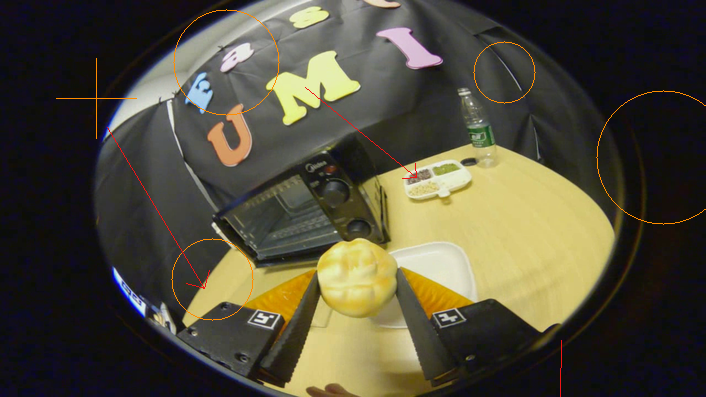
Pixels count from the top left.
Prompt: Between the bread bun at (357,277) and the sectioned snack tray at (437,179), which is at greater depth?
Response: the sectioned snack tray

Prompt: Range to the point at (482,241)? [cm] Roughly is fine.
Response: 21 cm

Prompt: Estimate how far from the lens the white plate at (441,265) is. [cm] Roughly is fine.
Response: 21 cm

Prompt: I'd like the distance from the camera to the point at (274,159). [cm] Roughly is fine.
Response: 70 cm

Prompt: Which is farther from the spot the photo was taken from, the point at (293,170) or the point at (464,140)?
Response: the point at (464,140)

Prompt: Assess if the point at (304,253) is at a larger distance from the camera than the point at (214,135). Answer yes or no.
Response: no

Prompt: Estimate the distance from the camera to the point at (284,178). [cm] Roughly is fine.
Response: 23 cm

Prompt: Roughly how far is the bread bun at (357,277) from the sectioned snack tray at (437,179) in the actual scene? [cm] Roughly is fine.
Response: 38 cm

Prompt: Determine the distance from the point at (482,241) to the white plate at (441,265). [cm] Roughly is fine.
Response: 8 cm

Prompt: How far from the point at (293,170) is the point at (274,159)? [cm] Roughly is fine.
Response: 57 cm

